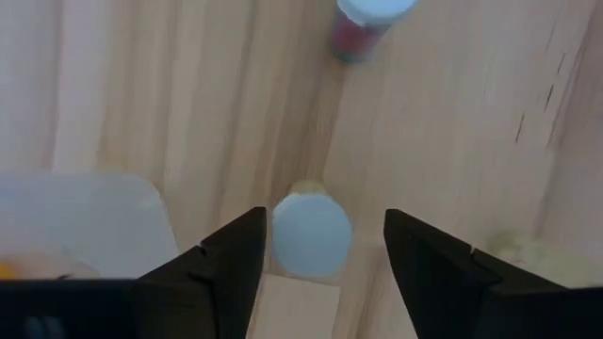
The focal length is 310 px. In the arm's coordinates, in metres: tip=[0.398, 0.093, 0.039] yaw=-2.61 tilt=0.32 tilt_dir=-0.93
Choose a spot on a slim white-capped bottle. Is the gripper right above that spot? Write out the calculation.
Slim white-capped bottle: at (313, 234)
Going straight down, the gripper lands at: (332, 225)
Offset right in the image ≈ -0.007 m
Offset up in the image ≈ 0.000 m
Image right, in the arm's axes = (cos(yaw), sin(yaw)) = (cos(-2.61), sin(-2.61)) = (-0.862, -0.507)
Image up, in the arm's axes = (-sin(yaw), cos(yaw)) = (0.507, -0.862)
Move = offset right × image right + offset up × image up = -0.007 × (-0.862, -0.507) + 0.000 × (0.507, -0.862) = (0.006, 0.004) m
Goal = tip + move = (0.398, 0.093) + (0.006, 0.004) = (0.404, 0.097) m
Length of the move = √(0.006² + 0.004²) = 0.007 m
Lined up (within 0.02 m)? 0.007 < 0.02, so yes
